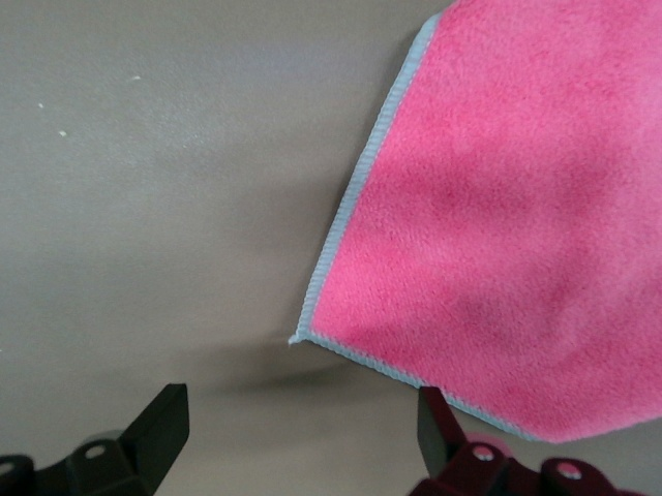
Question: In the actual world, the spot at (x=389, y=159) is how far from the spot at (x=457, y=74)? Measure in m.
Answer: 0.042 metres

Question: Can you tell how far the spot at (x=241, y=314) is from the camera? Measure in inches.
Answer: 7.2 inches

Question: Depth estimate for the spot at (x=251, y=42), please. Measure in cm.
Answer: 15.9 centimetres

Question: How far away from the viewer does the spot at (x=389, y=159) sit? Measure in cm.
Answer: 16.7 centimetres

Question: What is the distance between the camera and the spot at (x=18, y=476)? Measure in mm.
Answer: 95 millimetres

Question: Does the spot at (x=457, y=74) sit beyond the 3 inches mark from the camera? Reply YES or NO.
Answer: YES

